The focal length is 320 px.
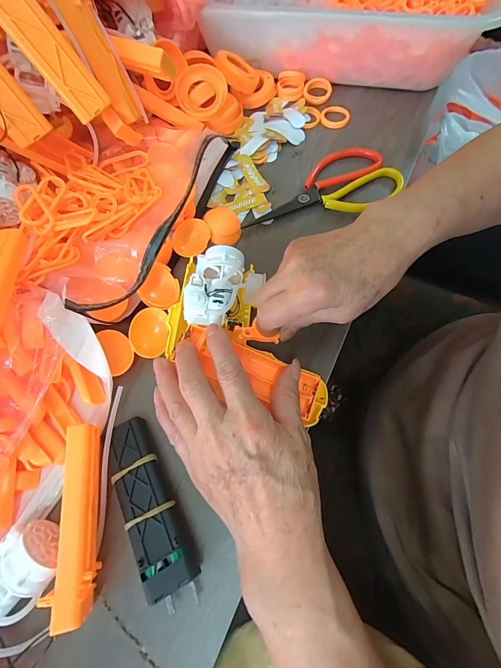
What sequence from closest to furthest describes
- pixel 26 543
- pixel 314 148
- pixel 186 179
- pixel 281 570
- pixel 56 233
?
pixel 281 570
pixel 26 543
pixel 56 233
pixel 186 179
pixel 314 148

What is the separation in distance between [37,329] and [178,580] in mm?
194

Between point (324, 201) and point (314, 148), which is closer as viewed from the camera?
point (324, 201)

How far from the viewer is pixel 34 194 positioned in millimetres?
256

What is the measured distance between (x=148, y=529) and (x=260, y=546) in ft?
0.250

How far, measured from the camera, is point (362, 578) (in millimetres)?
329

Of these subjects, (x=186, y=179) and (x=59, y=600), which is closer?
(x=59, y=600)

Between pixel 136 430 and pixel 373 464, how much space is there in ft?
0.723

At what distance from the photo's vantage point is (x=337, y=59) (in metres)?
0.367

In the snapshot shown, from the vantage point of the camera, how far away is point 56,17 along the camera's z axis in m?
0.239

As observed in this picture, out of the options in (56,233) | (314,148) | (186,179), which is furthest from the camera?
(314,148)

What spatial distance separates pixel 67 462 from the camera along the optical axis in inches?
8.48

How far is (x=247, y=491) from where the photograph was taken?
0.190 metres

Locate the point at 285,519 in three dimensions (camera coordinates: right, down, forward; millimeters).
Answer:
(19, 102, 188)

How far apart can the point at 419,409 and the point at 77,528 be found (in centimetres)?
26.7

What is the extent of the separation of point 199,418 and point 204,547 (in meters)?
0.101

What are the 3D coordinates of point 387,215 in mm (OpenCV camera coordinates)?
(96, -84, 222)

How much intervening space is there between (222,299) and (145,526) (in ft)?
0.539

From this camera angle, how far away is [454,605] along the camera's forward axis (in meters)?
0.233

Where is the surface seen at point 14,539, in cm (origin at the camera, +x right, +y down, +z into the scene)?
(-14.8, 12.7, 20.6)

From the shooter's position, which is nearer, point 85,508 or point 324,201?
point 85,508

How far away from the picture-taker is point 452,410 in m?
0.256

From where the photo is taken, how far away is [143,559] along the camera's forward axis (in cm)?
20.9
